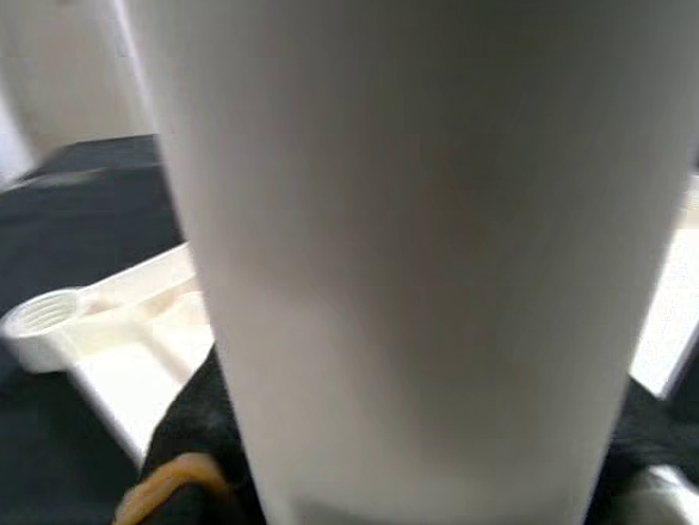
Operator: Estimate how far the spot at (612, 51) lies from the spot at (451, 308) in the physical scene. In m, please. No need to be exact.
Robot: 0.03 metres
Operator: Depth to the long white plastic table leg at (404, 254), please.
1. 0.05 metres
2. 0.03 metres
Robot: 1
Operator: Please estimate how far the long white plastic table leg at (404, 254) lies from the spot at (540, 100). In m, please. No need to be exact.
Robot: 0.02 metres
Operator: Checking: how far is the spot at (372, 349) from my camera right now?
1. 0.05 metres
2. 0.03 metres
Robot: 1
Operator: What's the distance to the spot at (654, 94) from the camera position?
1. 0.07 metres
2. 0.02 metres
3. 0.04 metres
4. 0.11 metres
Robot: 3
Operator: i need the depth for the spot at (471, 228)
1. 0.05 metres
2. 0.16 metres
3. 0.08 metres
4. 0.02 metres
Robot: 1
Operator: What's the distance from my viewpoint to the spot at (259, 212)?
1. 0.22 metres
2. 0.05 metres
3. 0.10 metres
Robot: 2
